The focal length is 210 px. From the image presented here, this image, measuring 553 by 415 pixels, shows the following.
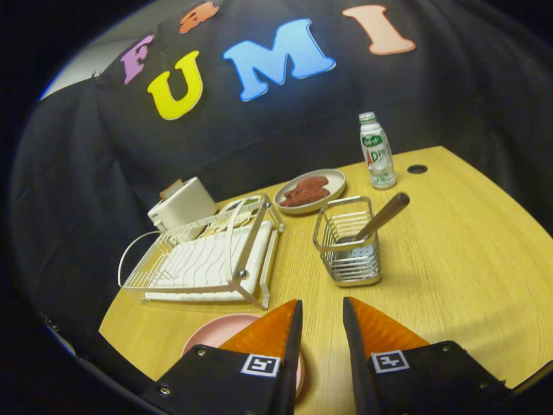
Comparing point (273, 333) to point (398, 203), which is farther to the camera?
point (398, 203)

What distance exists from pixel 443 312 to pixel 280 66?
0.81 meters

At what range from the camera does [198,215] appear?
694mm

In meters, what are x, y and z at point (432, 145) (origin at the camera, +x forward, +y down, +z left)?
(0.558, -0.257, -0.514)

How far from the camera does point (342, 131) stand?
0.64 meters

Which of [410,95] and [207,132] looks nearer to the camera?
[410,95]

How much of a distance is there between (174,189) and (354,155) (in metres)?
0.63

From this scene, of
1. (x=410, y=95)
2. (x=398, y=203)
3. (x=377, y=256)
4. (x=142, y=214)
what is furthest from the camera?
(x=142, y=214)

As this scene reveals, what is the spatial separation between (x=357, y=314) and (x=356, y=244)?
0.13 meters

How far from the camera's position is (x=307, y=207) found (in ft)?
1.62

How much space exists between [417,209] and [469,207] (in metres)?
0.11

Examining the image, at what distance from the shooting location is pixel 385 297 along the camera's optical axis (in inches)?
8.67

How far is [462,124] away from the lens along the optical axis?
0.47 metres

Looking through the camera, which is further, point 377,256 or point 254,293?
point 254,293

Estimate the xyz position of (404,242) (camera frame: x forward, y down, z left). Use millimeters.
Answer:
(291, 63, -201)

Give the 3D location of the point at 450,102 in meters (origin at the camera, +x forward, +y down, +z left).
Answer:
(0.445, -0.425, -0.542)

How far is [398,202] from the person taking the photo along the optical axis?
0.15 meters

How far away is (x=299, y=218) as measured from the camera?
0.51m

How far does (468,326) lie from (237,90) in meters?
0.89

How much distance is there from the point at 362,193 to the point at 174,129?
0.80 metres

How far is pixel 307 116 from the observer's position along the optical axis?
2.109 ft

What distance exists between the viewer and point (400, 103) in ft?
1.71

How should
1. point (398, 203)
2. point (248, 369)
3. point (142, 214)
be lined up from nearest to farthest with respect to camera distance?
point (248, 369) → point (398, 203) → point (142, 214)
